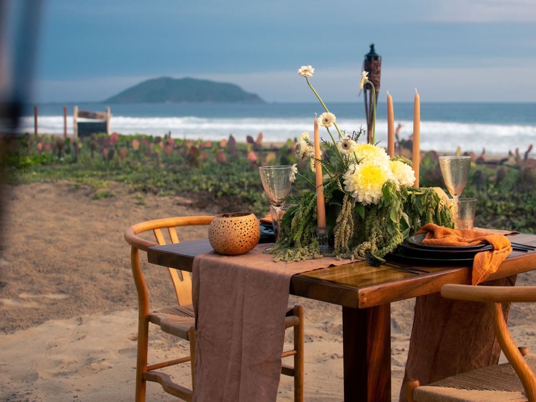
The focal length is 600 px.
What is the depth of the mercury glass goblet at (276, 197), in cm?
199.2
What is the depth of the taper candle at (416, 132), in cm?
213.1
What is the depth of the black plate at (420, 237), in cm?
181.0
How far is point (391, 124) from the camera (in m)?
2.10
